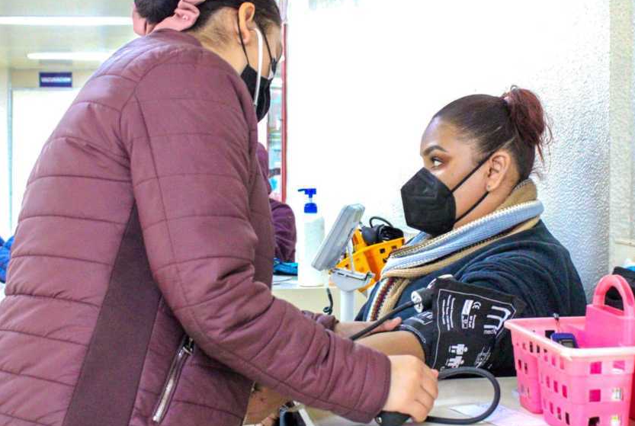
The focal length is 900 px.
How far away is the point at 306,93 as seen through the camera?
500 centimetres

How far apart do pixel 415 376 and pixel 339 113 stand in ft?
9.97

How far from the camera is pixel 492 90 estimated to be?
242 cm

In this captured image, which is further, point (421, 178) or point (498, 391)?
point (421, 178)

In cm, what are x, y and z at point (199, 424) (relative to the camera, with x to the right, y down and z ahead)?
(-16, 28, 120)

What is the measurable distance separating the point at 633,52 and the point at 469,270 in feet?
1.85

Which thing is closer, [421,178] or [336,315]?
[421,178]

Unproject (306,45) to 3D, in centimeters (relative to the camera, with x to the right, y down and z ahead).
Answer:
(-6, -94, 501)

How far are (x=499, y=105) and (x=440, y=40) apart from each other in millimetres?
931

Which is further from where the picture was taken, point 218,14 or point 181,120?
point 218,14

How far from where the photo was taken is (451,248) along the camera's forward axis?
1.83 meters

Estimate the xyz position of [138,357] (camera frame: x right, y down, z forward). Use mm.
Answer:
(-229, 185, 1162)

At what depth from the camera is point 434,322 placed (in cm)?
153

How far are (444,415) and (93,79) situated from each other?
694 mm

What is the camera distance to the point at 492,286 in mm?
1626

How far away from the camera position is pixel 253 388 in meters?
1.44

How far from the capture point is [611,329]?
4.04 ft

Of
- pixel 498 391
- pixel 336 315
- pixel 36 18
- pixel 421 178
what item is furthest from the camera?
pixel 36 18

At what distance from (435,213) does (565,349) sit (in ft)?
2.57

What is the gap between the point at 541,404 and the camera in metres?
1.31

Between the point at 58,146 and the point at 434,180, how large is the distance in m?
0.94

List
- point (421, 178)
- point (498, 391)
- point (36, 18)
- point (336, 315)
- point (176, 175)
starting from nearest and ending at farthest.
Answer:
point (176, 175) → point (498, 391) → point (421, 178) → point (336, 315) → point (36, 18)

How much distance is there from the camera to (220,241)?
1.11 m
